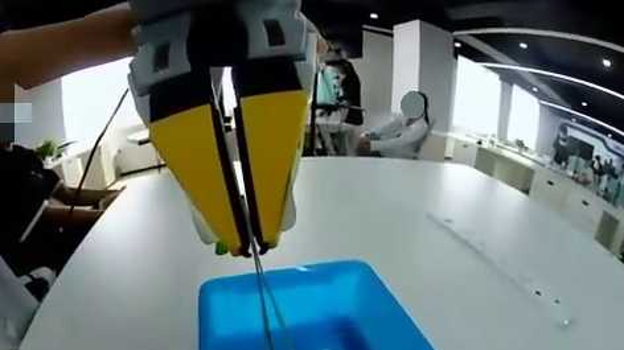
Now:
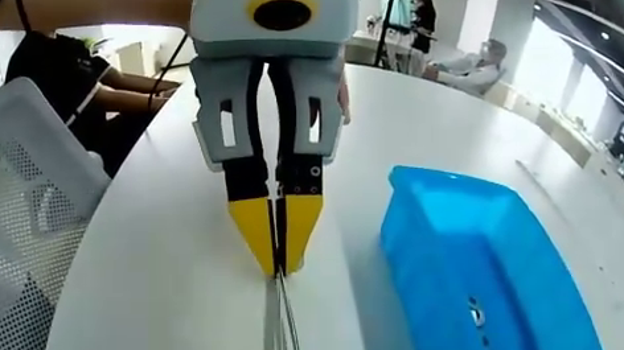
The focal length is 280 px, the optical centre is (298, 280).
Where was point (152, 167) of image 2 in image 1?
[67, 295]
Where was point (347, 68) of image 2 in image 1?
hidden
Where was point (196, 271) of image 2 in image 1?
out of view
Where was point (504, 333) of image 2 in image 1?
out of view
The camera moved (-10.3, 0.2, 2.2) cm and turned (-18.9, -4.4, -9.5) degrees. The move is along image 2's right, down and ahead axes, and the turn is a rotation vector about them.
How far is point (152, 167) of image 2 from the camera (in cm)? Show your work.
In image 1: (67, 295)
Lens distortion: too large to triangulate
Estimated depth: about 22.9 cm
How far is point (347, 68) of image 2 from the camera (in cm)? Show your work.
In image 1: hidden, so can't triangulate
Estimated depth: about 53.4 cm
